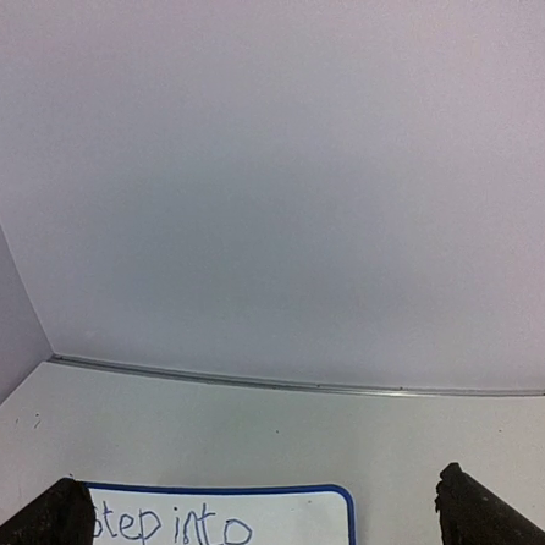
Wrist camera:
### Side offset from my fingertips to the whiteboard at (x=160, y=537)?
left: 9.9 centimetres

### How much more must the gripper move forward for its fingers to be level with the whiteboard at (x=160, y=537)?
15.2 centimetres

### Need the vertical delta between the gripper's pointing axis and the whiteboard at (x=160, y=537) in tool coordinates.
down: 28.2 centimetres

